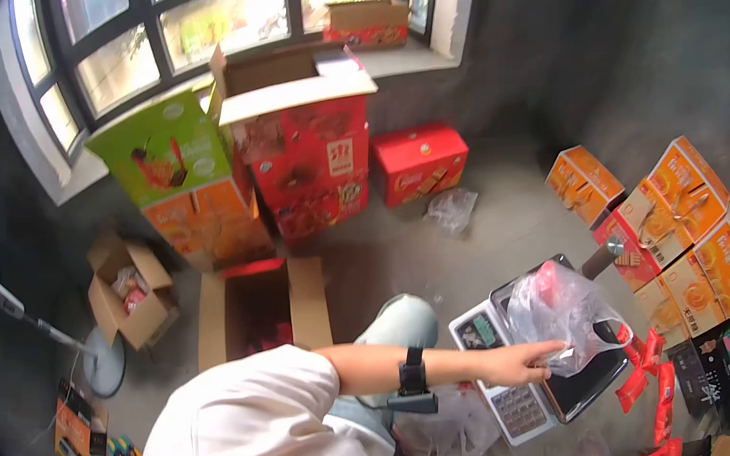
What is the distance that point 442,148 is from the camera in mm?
1310

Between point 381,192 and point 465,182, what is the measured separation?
479 millimetres

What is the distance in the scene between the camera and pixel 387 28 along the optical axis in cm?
128.6

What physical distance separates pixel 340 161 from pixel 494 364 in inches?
35.36

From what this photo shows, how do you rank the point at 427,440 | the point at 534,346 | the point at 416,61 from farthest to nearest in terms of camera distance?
the point at 416,61, the point at 427,440, the point at 534,346

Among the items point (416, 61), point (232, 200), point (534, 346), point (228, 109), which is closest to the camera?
point (534, 346)

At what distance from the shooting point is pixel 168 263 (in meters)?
1.110

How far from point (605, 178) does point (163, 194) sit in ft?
6.688

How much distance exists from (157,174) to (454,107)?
137.0 cm

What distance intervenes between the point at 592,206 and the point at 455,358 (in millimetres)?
1364

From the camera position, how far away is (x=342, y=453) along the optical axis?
0.771ft

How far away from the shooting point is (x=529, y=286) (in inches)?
20.18

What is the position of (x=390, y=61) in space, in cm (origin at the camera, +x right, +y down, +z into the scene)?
(11.7, -84.4, 131.9)

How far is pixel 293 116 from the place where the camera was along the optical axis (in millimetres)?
801

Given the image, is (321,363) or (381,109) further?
(381,109)

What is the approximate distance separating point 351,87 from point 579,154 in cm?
135.3

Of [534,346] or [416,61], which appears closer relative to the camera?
[534,346]

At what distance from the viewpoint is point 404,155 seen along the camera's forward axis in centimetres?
125.9

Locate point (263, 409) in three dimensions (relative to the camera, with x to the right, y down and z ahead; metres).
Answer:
(-0.080, 0.138, 0.185)

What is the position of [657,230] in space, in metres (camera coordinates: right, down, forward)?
(1.353, 0.014, 0.853)

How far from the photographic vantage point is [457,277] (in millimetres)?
1106

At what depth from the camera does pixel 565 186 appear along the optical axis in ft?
4.378

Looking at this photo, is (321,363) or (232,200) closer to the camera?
(321,363)
